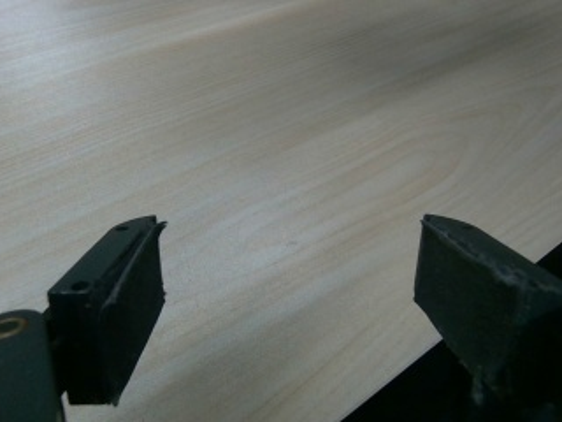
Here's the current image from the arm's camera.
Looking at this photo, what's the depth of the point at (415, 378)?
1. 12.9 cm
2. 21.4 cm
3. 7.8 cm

1

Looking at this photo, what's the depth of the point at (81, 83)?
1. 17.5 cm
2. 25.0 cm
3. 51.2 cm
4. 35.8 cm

1

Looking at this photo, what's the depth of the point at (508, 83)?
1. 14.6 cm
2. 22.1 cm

2

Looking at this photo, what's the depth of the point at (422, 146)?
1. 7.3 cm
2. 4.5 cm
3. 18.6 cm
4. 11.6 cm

3

